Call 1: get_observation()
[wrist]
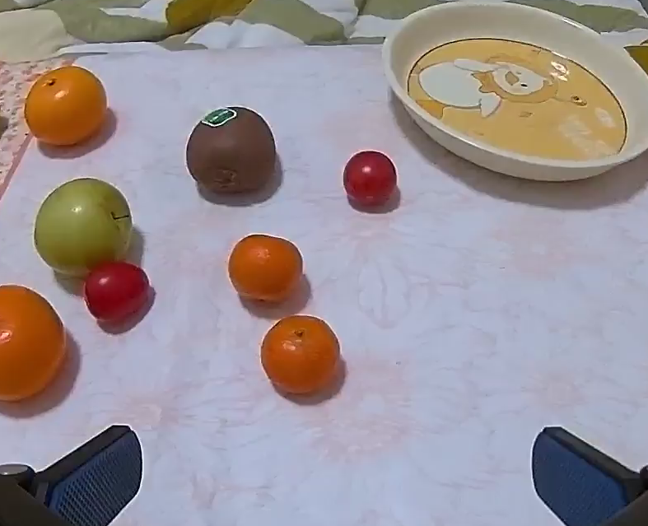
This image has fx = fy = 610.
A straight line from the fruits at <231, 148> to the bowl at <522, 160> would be 7 in long.
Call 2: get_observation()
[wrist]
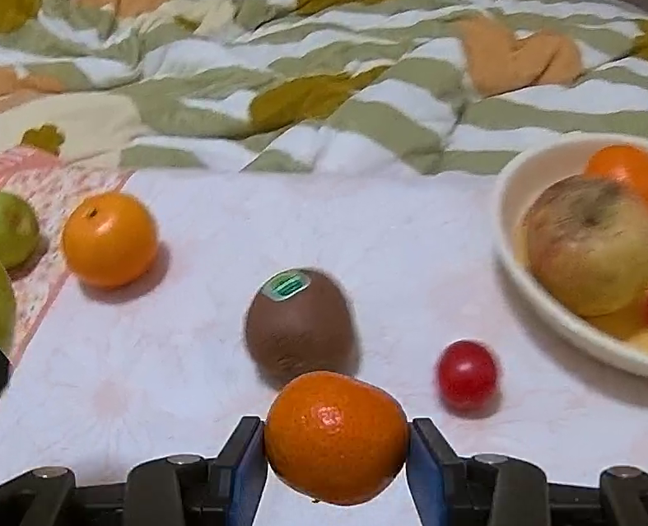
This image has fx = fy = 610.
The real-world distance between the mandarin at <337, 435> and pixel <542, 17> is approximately 45 in.
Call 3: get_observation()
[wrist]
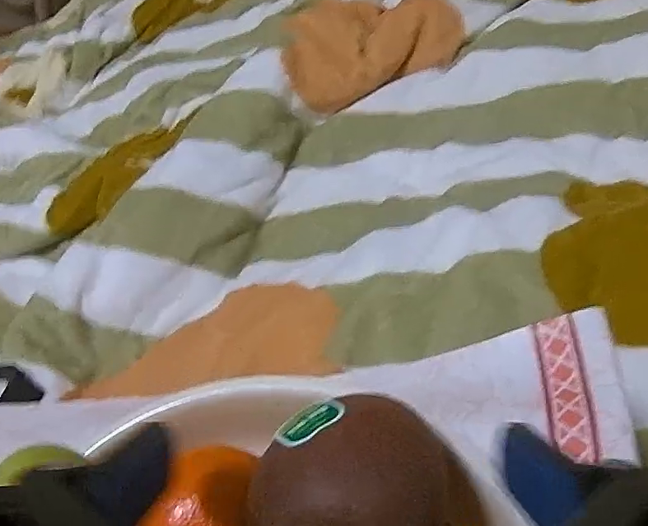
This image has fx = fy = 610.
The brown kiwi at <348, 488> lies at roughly 5 in from the camera.
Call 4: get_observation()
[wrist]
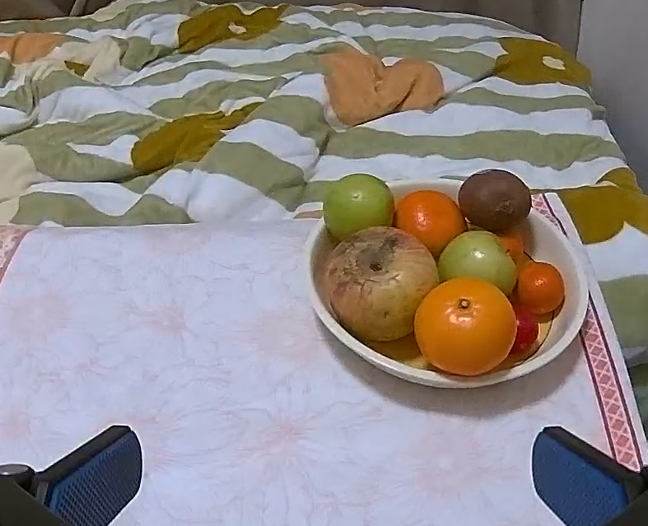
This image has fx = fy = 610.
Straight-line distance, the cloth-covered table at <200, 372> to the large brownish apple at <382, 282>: 5 in.
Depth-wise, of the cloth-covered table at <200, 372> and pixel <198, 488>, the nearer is pixel <198, 488>.
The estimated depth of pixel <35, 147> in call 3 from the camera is 30 in.
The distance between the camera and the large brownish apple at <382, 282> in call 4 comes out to 15 in.
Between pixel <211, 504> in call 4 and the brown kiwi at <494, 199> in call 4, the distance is 11 in.
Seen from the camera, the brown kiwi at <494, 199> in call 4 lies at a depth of 17 in.
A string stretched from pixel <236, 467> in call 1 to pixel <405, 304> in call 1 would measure 5 in.
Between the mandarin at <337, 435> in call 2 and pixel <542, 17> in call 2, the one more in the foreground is the mandarin at <337, 435> in call 2.
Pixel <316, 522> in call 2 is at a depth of 10 in.
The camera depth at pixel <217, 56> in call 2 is 37 in.
